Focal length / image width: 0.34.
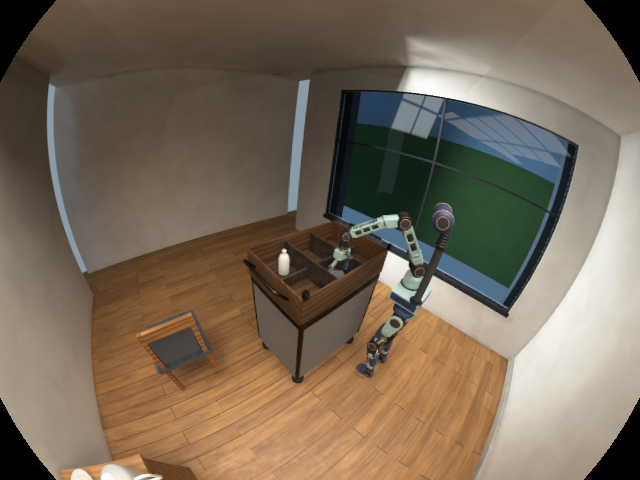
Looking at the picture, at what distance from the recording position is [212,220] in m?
3.668

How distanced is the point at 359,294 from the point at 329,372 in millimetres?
899

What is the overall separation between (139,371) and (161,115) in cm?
333.3

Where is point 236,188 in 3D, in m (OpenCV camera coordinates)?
(-1.570, -0.968, 3.755)

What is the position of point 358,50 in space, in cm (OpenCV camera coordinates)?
(43.2, -212.7, 172.3)

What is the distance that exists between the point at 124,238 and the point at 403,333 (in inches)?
172.37

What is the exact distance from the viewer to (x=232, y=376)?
5.224 feet

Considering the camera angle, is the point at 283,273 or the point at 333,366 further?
the point at 333,366

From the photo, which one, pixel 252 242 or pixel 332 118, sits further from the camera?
pixel 252 242

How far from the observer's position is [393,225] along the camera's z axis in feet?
3.837

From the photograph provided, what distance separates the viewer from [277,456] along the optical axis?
1.014 m

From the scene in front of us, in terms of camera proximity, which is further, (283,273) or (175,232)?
(175,232)

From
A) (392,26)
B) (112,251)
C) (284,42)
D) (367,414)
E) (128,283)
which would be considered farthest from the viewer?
(112,251)

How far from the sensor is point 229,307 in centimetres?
233.7

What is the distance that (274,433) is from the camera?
1.193m

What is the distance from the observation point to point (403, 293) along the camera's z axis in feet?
4.259

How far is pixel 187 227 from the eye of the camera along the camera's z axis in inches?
131.73

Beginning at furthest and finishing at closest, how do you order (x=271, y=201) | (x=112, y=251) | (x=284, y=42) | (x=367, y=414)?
(x=271, y=201), (x=112, y=251), (x=284, y=42), (x=367, y=414)

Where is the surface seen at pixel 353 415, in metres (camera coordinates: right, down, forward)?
(0.288, 1.510, 1.402)

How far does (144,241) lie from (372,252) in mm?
3589

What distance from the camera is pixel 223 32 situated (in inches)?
49.19

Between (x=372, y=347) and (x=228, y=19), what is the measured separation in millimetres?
3085

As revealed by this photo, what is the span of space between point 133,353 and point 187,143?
3.030 metres
